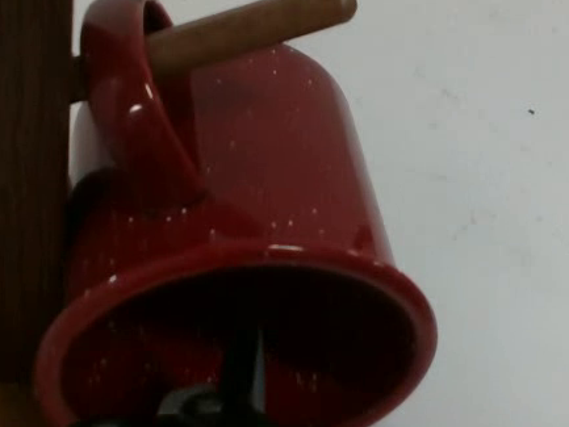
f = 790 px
In this picture, how far from the camera is the peg at pixel x=254, y=22?
=> Roughly 6.4 inches
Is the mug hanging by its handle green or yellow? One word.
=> Red.
For this image, determine the depth of the point at x=514, y=275.
=> Roughly 13.7 inches
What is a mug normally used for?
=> It is normally used for drinking hot drinks such as coffee or tea.
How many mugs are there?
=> There is one mug.
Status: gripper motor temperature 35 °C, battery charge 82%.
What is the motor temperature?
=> 35 °C.
For the point at x=168, y=241 and the point at x=514, y=80, which is farther from the camera?
=> The point at x=514, y=80
